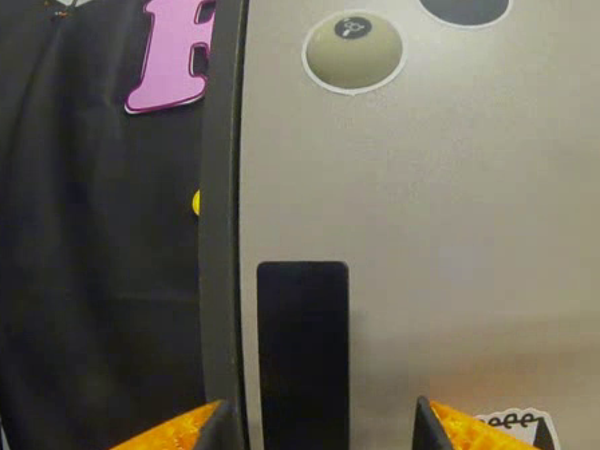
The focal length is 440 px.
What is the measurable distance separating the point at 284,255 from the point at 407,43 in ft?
0.392

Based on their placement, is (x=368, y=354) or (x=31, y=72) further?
(x=31, y=72)

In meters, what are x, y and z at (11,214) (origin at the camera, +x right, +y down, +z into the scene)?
(-0.634, -0.028, 0.813)

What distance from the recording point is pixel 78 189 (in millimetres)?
818

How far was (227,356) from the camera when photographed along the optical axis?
16.8 centimetres

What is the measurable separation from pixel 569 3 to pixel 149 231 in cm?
73.5

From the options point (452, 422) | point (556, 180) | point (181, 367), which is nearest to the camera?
point (452, 422)

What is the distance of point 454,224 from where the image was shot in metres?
0.159

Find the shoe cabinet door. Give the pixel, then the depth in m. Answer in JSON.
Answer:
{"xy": [551, 268], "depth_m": 0.144}

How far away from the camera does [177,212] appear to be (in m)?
0.745

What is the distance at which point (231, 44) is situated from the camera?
196mm

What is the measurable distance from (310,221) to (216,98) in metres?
0.080

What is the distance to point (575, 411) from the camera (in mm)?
136

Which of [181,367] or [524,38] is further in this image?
[181,367]

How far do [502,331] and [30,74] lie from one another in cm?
116.4

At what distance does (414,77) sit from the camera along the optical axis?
0.571ft

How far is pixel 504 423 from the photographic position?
0.464 feet

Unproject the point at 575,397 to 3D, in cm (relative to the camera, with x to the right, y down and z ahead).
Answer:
(10.8, 7.9, 13.7)
